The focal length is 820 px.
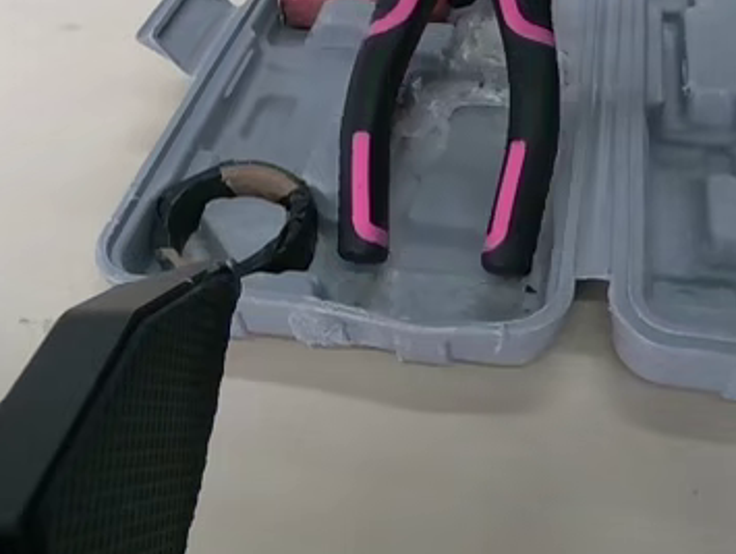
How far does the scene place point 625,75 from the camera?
0.772ft

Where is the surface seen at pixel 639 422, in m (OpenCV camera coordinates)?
(0.063, 0.034, 0.187)

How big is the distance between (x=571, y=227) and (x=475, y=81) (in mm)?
74

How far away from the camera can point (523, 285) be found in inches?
8.07

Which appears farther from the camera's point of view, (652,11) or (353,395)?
(652,11)

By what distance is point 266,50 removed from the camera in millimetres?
274

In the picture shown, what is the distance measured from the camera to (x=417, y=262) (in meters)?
0.216

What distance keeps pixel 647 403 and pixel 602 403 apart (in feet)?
0.036

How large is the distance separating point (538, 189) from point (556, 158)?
0.093 ft

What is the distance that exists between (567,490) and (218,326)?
4.29 inches

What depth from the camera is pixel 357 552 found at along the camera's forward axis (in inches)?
6.86

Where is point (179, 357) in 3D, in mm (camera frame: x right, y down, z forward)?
(-19, 8, 84)

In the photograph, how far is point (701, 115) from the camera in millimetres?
232

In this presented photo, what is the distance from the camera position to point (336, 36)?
26.1cm

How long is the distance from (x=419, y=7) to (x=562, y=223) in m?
0.070

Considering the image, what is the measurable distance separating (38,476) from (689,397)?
164 millimetres

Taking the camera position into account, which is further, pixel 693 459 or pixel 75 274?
pixel 75 274

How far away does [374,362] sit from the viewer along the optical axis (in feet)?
0.677

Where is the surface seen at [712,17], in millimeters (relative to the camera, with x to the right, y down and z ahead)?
(111, -84, 247)

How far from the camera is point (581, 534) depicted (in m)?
0.172

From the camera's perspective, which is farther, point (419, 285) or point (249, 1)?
point (249, 1)
